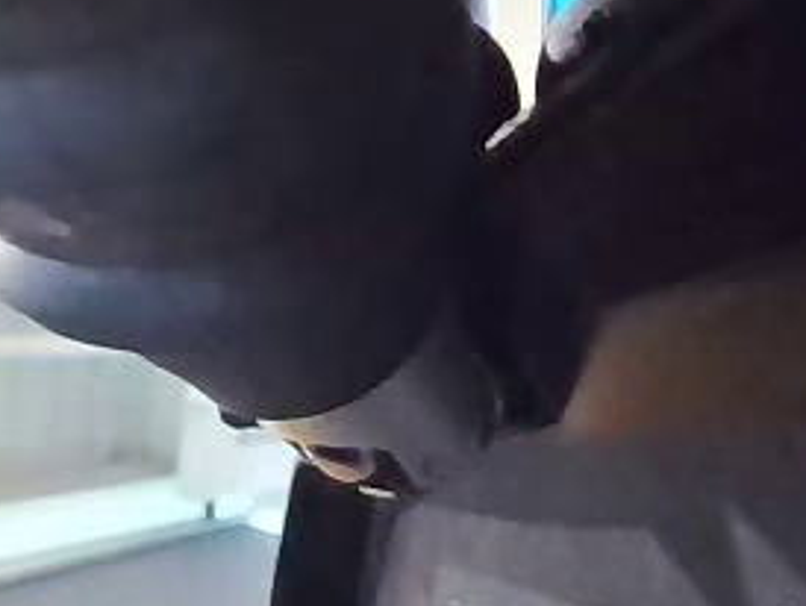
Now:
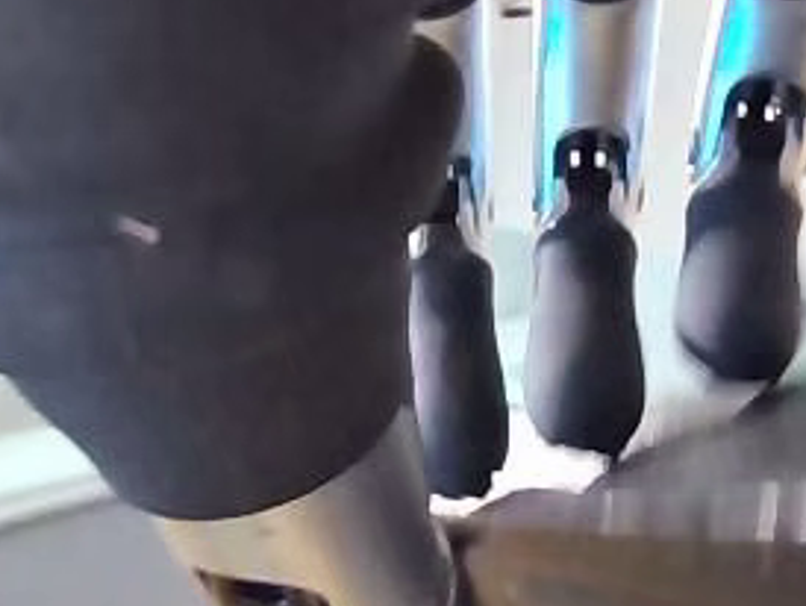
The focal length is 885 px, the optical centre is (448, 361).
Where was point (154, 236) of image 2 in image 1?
moved
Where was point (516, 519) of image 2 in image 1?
moved
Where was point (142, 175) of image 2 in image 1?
on the gripper
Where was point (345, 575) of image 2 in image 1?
on the gripper
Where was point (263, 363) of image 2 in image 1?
on the gripper
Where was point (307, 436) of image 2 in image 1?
on the gripper
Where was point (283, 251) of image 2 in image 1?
on the gripper
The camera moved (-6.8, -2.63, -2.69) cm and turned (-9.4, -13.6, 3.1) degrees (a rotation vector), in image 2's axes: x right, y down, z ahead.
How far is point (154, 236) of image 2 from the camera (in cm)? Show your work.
Same point in image 1: it moved, so can't triangulate
Depth by eye: about 5.2 cm
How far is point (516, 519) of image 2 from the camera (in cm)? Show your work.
Same point in image 1: it moved, so can't triangulate
Depth by eye: about 10.8 cm
